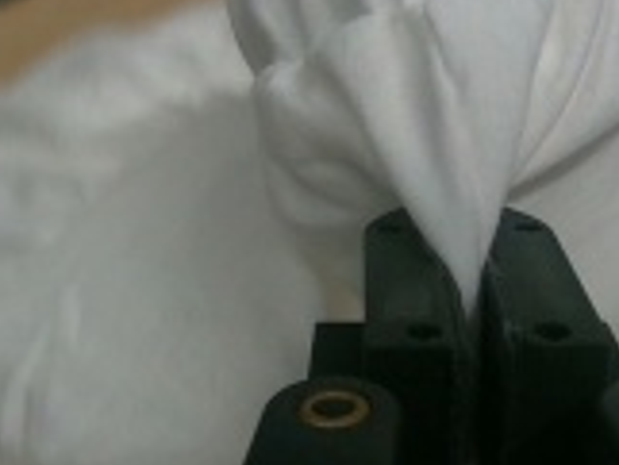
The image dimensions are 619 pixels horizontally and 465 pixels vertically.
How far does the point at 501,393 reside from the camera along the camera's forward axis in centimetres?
7.9

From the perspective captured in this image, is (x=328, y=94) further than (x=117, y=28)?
No

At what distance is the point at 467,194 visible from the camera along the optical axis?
10.4cm

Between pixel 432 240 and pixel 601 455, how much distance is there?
3.9cm

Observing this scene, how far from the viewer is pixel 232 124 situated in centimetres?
32.1

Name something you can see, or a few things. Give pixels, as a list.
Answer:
- gathered band (463, 209)

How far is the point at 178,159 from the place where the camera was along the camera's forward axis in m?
0.311

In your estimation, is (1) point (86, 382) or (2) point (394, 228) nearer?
(2) point (394, 228)

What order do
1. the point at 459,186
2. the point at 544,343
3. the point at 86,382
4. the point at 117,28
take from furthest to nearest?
the point at 117,28 → the point at 86,382 → the point at 459,186 → the point at 544,343

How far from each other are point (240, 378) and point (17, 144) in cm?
14.3

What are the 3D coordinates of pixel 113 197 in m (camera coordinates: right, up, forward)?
(-0.069, 0.012, 0.302)

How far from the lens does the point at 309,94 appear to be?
122 mm

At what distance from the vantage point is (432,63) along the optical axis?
0.114m

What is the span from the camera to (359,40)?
0.117 metres

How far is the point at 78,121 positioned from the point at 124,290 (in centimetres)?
9.5

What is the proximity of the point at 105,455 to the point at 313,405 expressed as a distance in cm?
17.2

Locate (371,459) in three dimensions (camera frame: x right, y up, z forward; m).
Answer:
(0.005, -0.018, 0.067)

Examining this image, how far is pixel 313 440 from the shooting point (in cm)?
7.0
